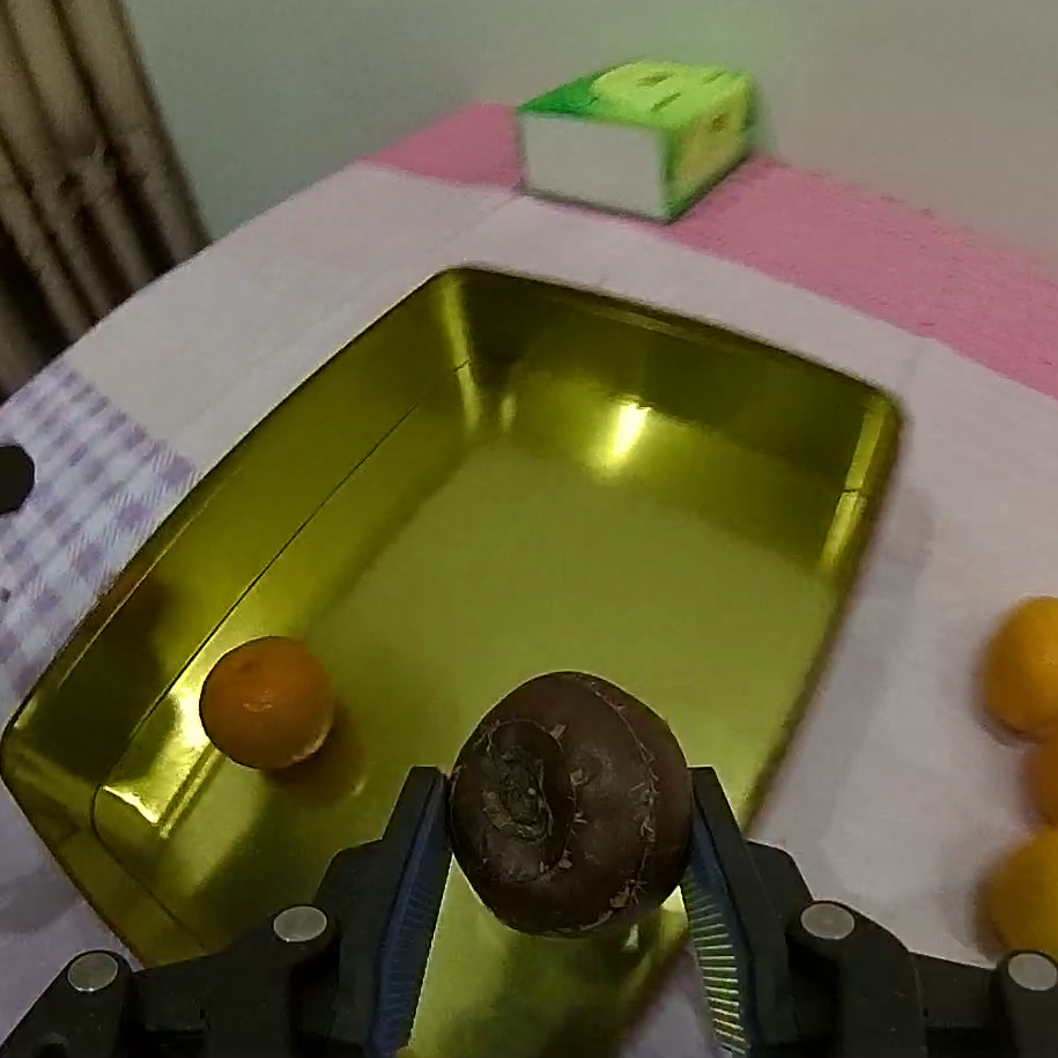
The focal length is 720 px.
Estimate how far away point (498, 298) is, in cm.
24.0
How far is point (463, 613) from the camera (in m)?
0.211
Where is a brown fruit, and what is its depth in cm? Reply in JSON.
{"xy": [570, 805], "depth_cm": 9.7}
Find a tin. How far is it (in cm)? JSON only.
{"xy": [288, 539], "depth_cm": 22.8}
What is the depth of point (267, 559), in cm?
22.4
